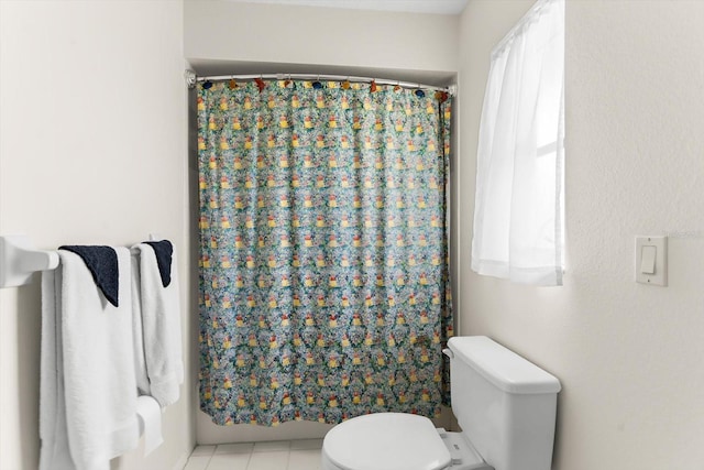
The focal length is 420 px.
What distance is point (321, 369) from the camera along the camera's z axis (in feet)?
7.18

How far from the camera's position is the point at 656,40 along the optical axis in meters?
0.93

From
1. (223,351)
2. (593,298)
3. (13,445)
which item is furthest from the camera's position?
(223,351)

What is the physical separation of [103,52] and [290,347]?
1.52 metres

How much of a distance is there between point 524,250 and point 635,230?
1.34ft

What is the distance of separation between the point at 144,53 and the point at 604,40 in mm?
1534

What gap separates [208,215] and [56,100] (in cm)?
111

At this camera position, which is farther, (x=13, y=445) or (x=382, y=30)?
(x=382, y=30)

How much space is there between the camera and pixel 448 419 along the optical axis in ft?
7.81

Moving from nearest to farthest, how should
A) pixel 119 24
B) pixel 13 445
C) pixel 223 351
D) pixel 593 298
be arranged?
pixel 13 445, pixel 593 298, pixel 119 24, pixel 223 351

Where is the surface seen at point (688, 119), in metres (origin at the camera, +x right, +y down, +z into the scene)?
(0.68, -0.23, 0.85)

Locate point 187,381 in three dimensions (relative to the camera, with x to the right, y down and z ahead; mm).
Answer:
(-825, 734, 2119)

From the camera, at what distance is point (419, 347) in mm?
2229

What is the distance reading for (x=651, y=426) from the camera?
0.94m

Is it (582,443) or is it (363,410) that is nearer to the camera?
(582,443)

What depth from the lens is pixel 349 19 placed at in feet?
7.04

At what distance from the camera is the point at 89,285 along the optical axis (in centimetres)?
96

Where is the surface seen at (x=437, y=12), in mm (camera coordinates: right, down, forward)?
(441, -1151, 2188)

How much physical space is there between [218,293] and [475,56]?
169 cm

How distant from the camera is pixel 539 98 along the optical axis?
136 centimetres

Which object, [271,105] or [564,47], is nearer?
[564,47]

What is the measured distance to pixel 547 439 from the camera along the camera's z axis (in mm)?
1308

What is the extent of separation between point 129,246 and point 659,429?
1.58m
